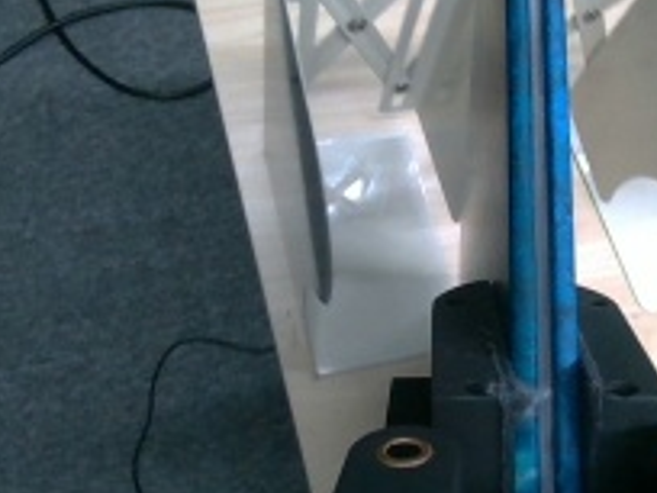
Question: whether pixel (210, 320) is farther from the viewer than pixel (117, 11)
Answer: nope

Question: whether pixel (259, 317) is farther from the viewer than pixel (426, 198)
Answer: yep

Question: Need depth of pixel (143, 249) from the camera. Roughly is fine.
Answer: approximately 42 inches

